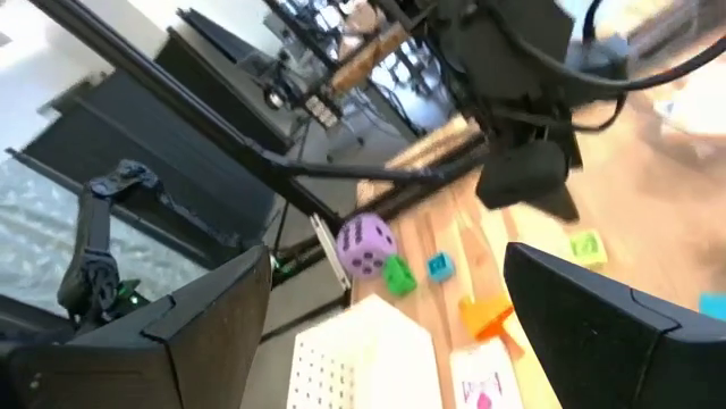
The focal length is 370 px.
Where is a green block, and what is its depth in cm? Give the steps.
Position in the image: (399, 278)
Endpoints: (388, 256), (406, 293)
Apparent span = sqrt((406 - 388)^2 + (293 - 256)^2) = 41 px
Real span ≈ 6.5 cm
Depth = focal length * real span / apparent span = 370 * 6.5 / 41 = 58.7 cm
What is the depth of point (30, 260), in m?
1.833
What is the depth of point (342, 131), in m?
3.546
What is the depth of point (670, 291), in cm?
34.7
